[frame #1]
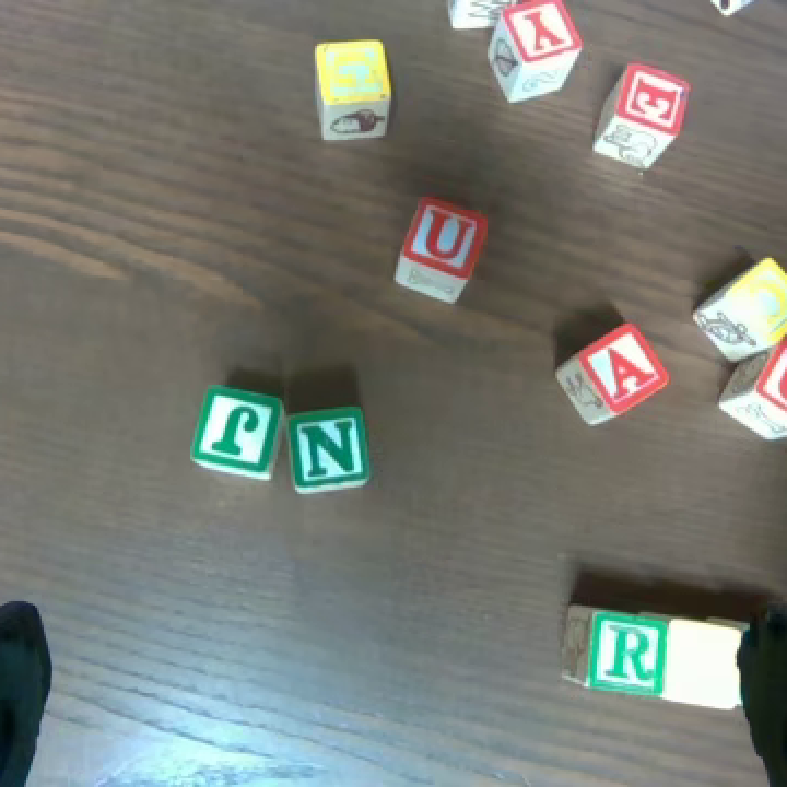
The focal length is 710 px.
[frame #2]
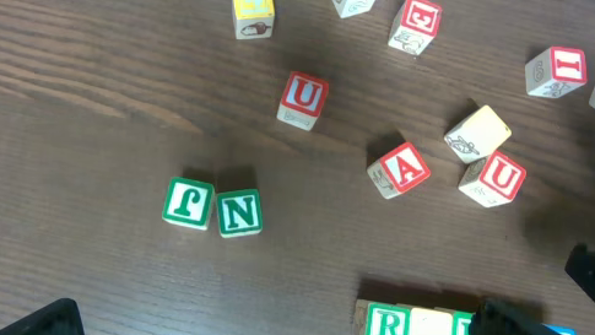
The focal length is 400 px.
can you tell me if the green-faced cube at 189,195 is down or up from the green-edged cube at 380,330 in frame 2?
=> Up.
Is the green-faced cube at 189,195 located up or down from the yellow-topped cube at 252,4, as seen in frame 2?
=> Down.
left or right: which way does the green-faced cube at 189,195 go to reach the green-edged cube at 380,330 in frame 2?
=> Right.
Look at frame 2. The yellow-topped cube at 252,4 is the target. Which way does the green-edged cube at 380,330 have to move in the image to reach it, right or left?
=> Left.
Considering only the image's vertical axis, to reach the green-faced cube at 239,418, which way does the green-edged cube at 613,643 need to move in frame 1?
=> Up.
